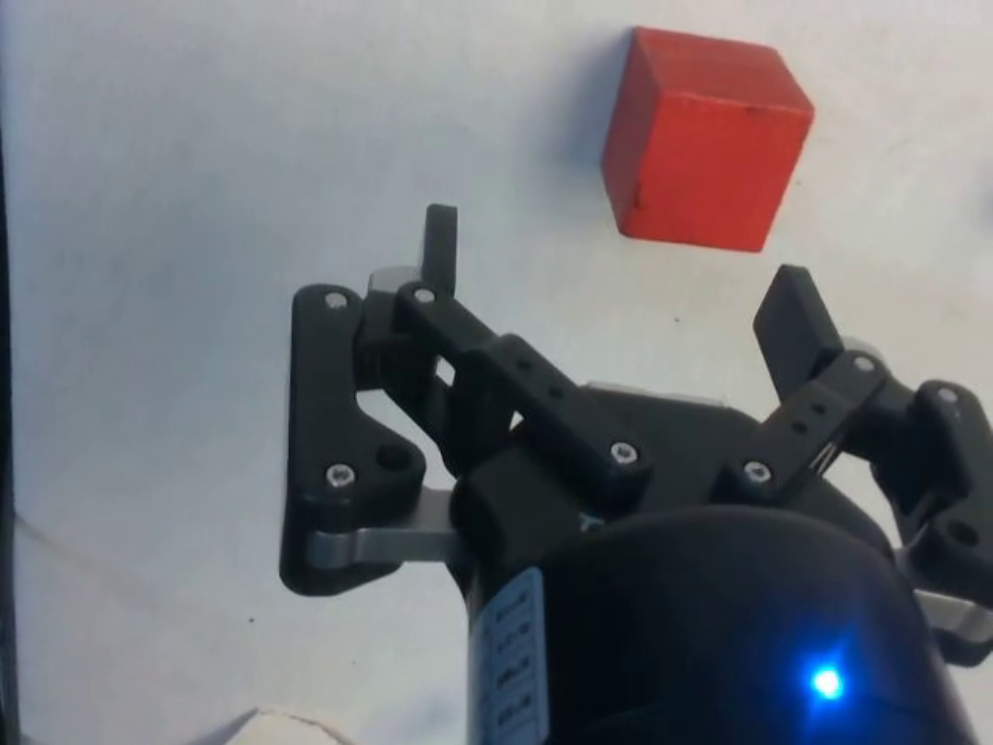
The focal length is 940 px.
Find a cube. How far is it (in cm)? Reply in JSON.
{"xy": [708, 137], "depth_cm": 28.5}
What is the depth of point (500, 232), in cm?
36.3
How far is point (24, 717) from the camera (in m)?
0.572
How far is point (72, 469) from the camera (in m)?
0.440
